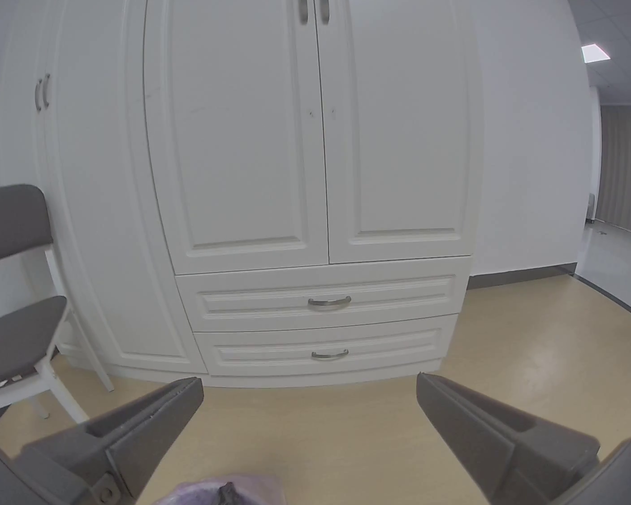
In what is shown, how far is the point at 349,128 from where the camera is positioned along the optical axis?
45.9cm

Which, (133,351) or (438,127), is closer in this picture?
(438,127)

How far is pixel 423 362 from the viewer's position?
697mm

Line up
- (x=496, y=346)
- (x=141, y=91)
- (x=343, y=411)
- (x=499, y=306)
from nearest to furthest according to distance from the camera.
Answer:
(x=141, y=91) → (x=343, y=411) → (x=496, y=346) → (x=499, y=306)

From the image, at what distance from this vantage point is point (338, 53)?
402 mm

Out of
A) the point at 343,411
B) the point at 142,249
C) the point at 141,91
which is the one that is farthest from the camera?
the point at 343,411

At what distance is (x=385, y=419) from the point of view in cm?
57.8

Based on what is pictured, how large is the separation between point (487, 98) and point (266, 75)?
1142mm

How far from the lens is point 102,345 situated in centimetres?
61.6

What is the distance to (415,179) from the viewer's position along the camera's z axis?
500 mm

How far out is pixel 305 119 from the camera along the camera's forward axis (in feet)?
1.47

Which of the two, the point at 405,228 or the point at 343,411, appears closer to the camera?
the point at 405,228

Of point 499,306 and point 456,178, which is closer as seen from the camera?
point 456,178

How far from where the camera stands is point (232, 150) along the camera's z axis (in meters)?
0.46

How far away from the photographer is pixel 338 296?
0.58m

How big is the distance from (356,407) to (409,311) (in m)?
0.34

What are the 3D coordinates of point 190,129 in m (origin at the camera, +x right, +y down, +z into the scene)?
(-0.269, -0.272, 0.434)

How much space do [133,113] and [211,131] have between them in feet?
0.71

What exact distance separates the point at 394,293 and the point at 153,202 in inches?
25.49

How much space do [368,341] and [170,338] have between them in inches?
23.74

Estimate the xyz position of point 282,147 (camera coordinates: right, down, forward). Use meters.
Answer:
(-0.068, -0.222, 0.465)

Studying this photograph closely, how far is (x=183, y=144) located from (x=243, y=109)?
0.498 ft

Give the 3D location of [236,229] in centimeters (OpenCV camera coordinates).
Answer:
(-18.1, -5.5, 51.6)
